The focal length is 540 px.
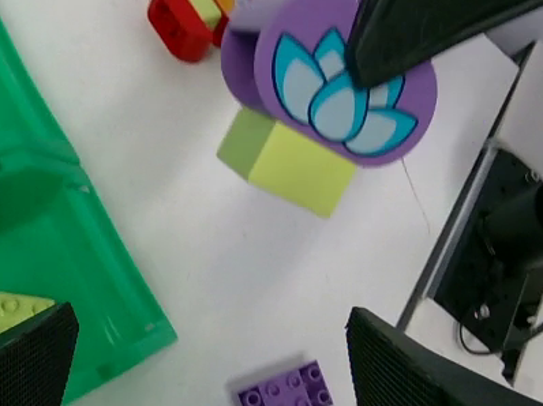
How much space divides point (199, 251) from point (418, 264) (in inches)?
8.16

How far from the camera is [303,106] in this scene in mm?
165

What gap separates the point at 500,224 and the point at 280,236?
203 millimetres

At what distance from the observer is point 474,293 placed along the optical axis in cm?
46.8

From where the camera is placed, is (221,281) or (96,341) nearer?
(96,341)

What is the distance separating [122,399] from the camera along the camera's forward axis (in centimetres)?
30.1

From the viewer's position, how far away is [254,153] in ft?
0.54

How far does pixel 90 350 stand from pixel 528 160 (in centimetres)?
50.1

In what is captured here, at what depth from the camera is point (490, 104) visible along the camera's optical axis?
1.976 feet

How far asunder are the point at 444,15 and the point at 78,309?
9.61 inches

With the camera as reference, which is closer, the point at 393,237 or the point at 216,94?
the point at 216,94

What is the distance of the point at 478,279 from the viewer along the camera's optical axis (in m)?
0.47

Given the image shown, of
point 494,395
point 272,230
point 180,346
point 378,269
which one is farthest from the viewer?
point 378,269

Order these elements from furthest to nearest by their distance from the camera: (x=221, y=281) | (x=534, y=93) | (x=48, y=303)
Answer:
(x=534, y=93)
(x=221, y=281)
(x=48, y=303)

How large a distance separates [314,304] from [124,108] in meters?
0.20

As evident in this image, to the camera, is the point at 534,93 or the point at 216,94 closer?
the point at 216,94

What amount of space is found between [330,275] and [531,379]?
246 millimetres

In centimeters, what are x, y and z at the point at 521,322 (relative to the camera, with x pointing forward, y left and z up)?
(48.6, -22.4, -10.7)

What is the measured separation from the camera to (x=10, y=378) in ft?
0.34

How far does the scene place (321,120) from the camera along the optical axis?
16.7 cm

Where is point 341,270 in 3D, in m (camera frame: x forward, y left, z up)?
(0.422, -0.055, -0.053)

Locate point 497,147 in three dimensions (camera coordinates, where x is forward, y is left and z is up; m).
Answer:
(0.570, -0.230, 0.055)

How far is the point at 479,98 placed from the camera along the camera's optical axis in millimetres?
595
